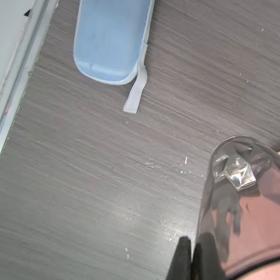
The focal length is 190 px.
How far does the camera sit from pixel x=65, y=138, in inches?
=> Maybe 12.6 inches.
If I'm looking through this camera, how far away is pixel x=161, y=0, in inches?
=> Pixel x=161, y=0 sits about 10.7 inches away.
I'm wondering how far pixel x=65, y=138 is from pixel x=36, y=203. Use inches.
=> Approximately 4.0 inches.
What is the distance between the camera and pixel x=43, y=71, in inches?
=> Depth: 12.5 inches.
